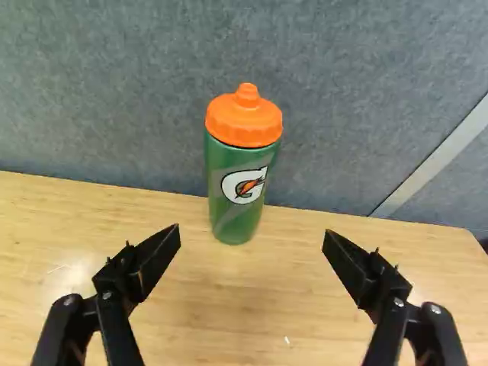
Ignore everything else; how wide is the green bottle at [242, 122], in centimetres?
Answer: around 6.6 cm
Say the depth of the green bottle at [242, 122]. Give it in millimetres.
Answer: around 143 mm
